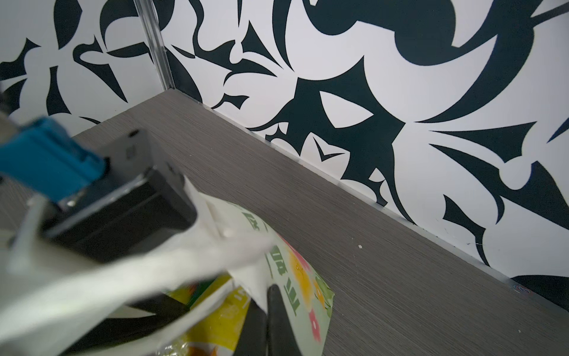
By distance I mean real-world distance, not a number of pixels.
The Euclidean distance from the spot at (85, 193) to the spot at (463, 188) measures 52 centimeters.
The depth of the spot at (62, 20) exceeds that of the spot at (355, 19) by 13 centimeters.
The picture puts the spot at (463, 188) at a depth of 37 centimeters.
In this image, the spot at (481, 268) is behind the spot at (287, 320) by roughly 35 centimeters.
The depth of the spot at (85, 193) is 6 centimeters.
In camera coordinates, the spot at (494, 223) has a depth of 37 centimeters.
